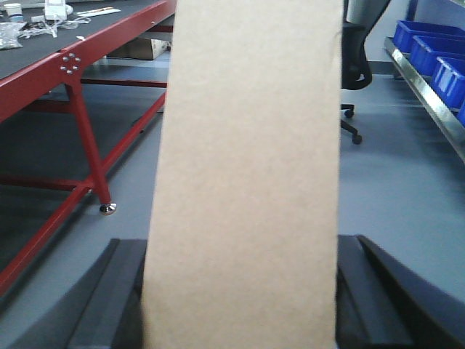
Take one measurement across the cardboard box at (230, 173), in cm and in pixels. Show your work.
Actual span ≈ 4.4 cm
Opposite edges: (157, 172), (337, 176)
Apparent span = √((337 - 157)² + (176 - 172)²) = 180 px
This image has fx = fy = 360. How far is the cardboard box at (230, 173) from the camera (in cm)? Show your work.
Depth = focal length × actual span / apparent span = 360 × 4.4 / 180 = 8.8 cm
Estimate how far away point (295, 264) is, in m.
0.08
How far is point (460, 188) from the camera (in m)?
1.80
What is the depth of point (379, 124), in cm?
236.9
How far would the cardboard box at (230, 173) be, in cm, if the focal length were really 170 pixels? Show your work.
Depth = focal length × actual span / apparent span = 170 × 4.4 / 180 = 4.2 cm
